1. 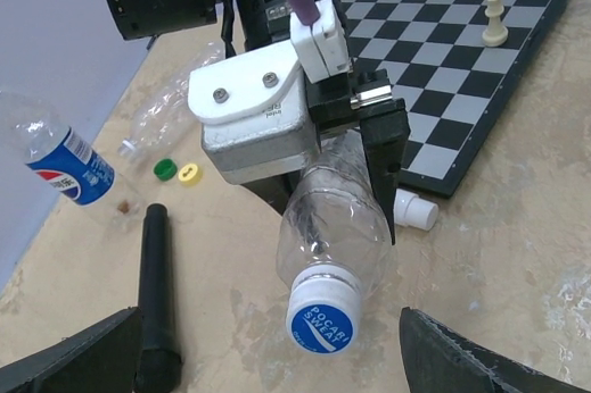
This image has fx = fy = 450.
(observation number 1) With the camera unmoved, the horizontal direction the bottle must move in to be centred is right.
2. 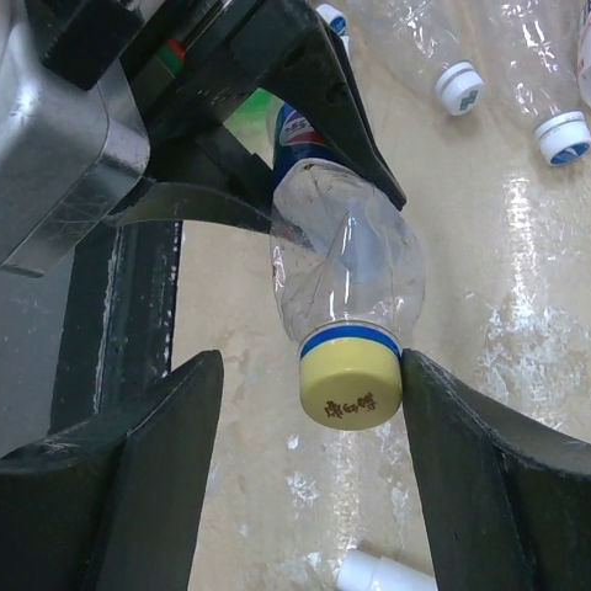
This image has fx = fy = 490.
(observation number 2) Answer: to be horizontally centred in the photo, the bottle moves left.
